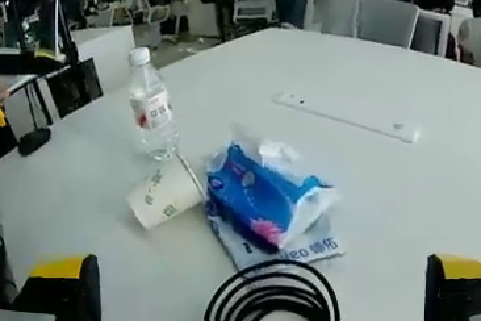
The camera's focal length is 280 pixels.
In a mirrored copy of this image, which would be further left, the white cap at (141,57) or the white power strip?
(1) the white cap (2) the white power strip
(2)
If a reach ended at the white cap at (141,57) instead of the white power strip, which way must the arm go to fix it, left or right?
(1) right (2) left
(1)
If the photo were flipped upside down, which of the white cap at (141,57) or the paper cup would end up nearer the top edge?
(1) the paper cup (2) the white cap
(1)
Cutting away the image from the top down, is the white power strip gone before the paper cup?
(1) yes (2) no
(1)
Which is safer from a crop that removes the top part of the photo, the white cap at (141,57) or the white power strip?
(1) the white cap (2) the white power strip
(2)
